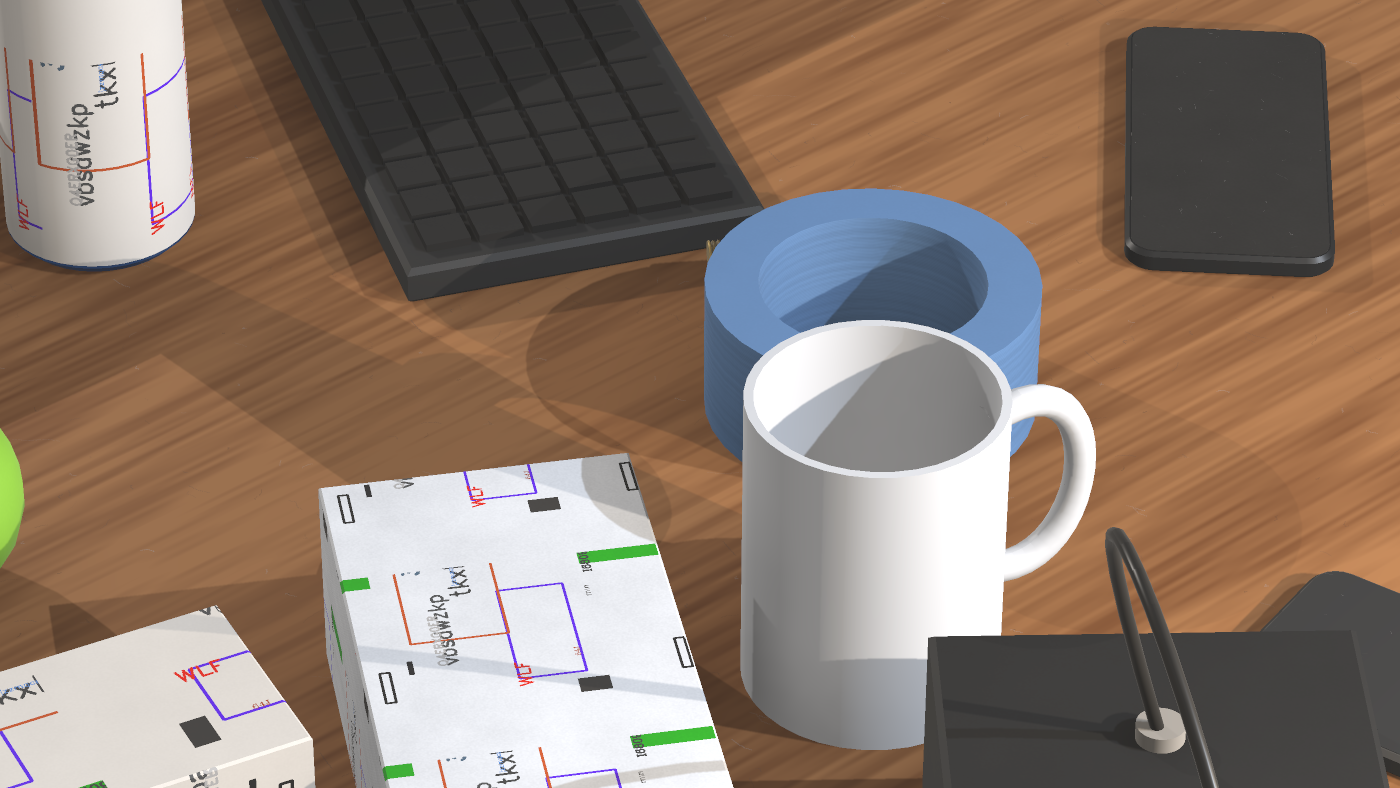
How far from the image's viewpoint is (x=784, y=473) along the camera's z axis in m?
1.506

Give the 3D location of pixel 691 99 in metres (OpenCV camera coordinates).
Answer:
(-0.003, -0.106, 1.826)

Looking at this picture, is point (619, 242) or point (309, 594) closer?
point (309, 594)

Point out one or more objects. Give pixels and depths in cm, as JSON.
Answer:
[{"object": "phone", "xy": [1227, 153], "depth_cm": 180.9}]

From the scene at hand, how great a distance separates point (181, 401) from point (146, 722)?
270 mm

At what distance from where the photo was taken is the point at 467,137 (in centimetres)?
180.0

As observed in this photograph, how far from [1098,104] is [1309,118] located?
0.255ft

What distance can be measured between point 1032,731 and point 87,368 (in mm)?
421

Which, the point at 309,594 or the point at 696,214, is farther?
the point at 696,214

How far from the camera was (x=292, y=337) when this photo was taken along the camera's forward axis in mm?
1729

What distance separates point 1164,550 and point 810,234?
0.167m

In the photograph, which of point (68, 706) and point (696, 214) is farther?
point (696, 214)

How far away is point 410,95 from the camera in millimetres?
1823

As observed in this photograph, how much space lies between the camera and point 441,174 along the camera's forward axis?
178.6cm

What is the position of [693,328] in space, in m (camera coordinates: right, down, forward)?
(-0.002, -0.022, 1.735)

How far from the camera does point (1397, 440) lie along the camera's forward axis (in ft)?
5.525

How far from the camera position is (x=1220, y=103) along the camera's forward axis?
1836 millimetres

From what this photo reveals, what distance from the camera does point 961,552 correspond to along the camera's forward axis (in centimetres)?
152.0
